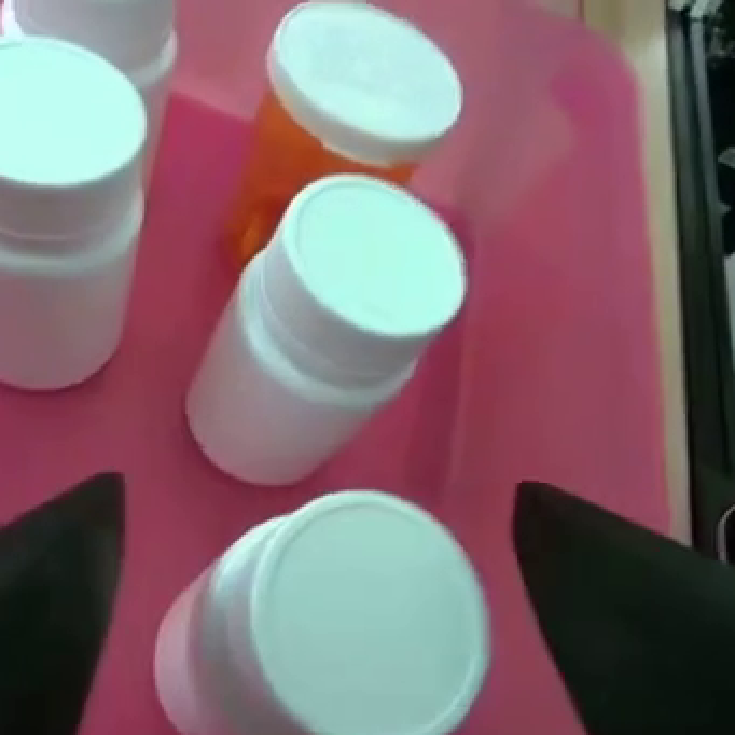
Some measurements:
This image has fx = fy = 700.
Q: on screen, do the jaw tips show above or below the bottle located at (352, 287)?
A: Below
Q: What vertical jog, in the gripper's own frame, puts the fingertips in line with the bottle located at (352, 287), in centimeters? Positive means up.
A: 3
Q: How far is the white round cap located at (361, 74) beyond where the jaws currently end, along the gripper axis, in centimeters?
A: 7
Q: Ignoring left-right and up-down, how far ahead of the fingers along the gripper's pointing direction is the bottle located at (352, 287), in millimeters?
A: 23
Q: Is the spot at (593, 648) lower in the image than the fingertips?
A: Yes
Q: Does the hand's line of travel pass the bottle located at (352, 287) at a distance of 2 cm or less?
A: No
